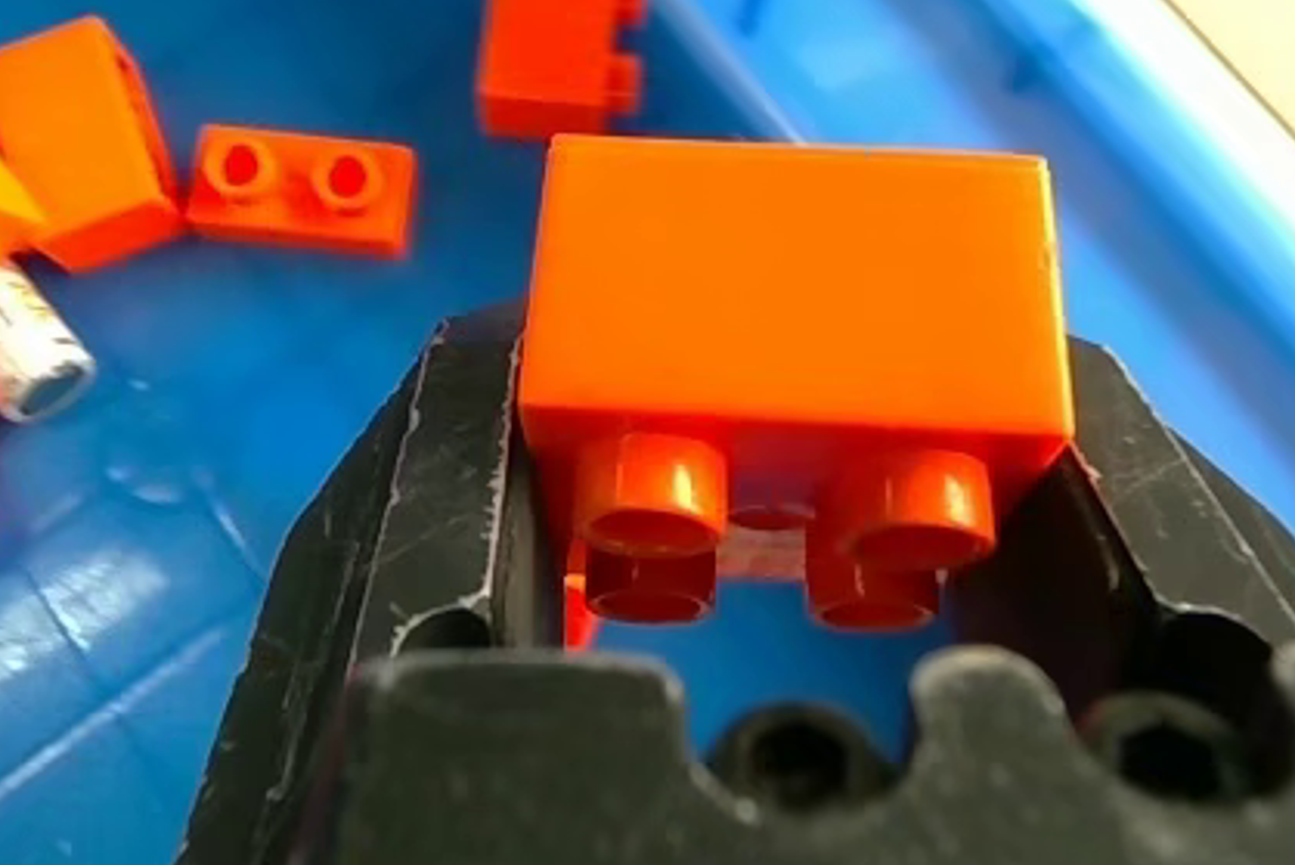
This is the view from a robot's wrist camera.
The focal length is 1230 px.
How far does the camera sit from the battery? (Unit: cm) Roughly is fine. 16 centimeters
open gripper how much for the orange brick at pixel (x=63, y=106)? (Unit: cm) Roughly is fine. 2 centimeters
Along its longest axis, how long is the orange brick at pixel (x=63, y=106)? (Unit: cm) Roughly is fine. 3 centimeters
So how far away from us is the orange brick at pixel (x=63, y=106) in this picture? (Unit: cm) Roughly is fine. 17 centimeters
